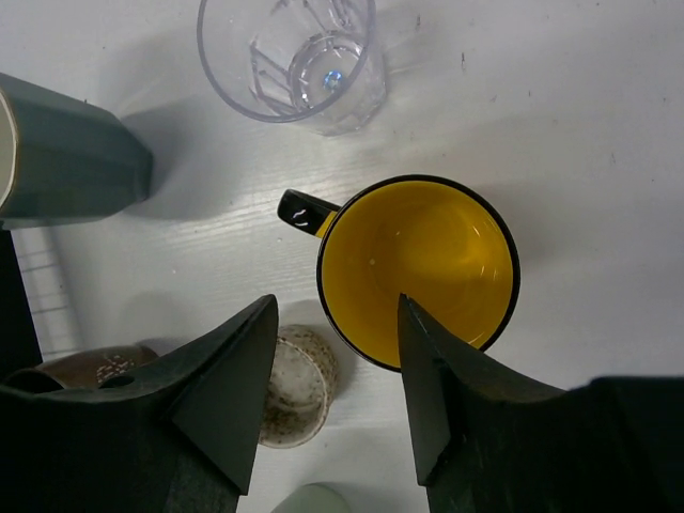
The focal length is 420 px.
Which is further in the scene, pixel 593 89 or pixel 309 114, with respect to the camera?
pixel 593 89

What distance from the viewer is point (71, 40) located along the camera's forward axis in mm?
312

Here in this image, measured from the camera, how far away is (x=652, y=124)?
230 millimetres

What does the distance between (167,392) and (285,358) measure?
227 mm

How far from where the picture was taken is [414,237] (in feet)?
0.83

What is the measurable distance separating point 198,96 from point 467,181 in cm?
19.4

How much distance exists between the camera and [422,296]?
9.90 inches

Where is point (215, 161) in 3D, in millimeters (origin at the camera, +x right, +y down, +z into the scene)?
(-95, -65, 294)

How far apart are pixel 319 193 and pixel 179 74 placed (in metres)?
0.13

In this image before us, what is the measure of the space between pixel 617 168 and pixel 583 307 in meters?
0.08

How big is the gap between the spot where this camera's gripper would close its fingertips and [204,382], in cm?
7.5

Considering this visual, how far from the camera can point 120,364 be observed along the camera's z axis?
0.28m

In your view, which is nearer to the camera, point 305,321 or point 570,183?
point 570,183

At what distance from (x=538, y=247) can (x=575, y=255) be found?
0.070 feet

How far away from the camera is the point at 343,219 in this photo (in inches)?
7.51

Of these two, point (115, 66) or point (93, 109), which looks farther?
point (115, 66)

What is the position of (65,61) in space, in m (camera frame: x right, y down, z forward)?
(-0.216, -0.147, 0.315)

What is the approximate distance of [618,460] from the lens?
0.03m

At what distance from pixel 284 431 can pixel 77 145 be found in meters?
0.21

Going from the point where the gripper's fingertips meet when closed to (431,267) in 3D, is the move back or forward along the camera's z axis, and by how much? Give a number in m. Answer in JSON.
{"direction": "forward", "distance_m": 0.102}

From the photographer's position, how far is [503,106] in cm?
24.7

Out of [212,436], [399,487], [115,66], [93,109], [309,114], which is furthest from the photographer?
[115,66]

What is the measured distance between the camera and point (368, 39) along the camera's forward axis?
0.17 m

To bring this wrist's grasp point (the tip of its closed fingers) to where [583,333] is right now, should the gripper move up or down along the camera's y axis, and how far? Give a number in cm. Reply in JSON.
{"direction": "down", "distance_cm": 2.9}

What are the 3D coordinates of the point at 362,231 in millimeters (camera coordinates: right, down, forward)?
(7, -12, 231)

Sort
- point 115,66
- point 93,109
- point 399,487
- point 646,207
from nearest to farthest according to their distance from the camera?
point 646,207 → point 93,109 → point 399,487 → point 115,66

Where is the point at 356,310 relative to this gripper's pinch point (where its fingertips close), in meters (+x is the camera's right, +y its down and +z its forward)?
(0.009, 0.010, 0.065)
